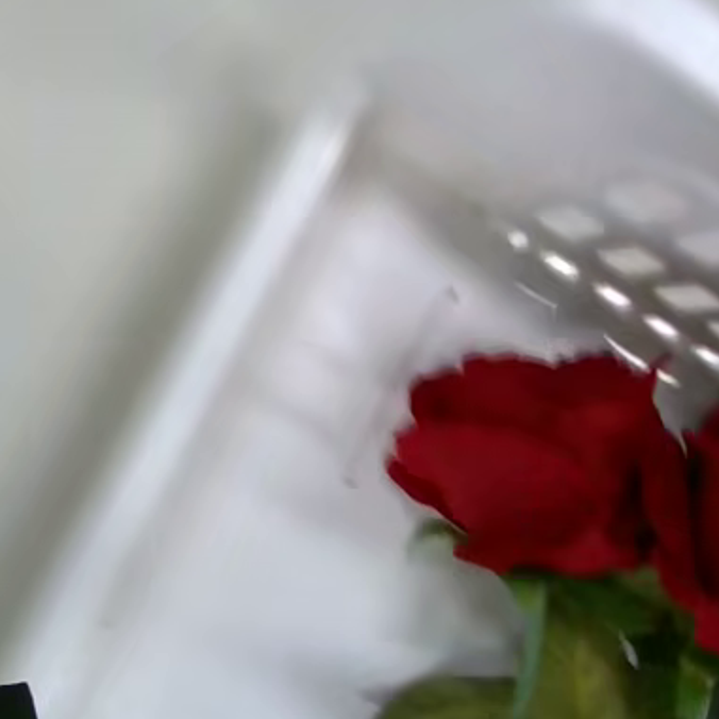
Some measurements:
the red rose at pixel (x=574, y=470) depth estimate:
190 mm.
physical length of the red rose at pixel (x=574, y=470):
86 mm.
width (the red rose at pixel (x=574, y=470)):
58 mm.
